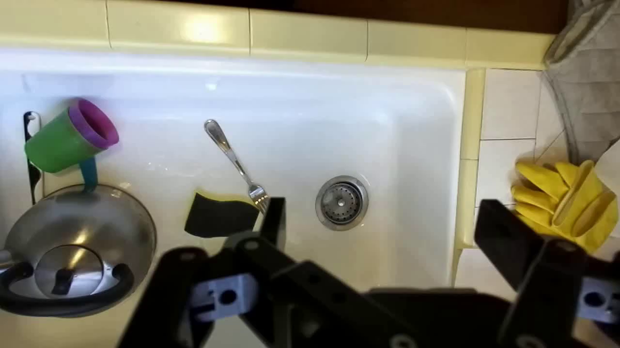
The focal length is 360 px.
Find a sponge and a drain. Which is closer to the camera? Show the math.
Sponge: at (221, 216), depth: about 64.2 cm
Drain: at (341, 202), depth: about 71.0 cm
Depths: 64.2 < 71.0
Closer: sponge
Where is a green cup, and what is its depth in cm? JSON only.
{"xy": [60, 142], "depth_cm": 49.7}
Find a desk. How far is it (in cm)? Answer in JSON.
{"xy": [306, 40], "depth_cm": 45.0}
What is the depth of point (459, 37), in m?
0.509
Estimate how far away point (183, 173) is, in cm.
61.3
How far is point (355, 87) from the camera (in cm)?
64.9
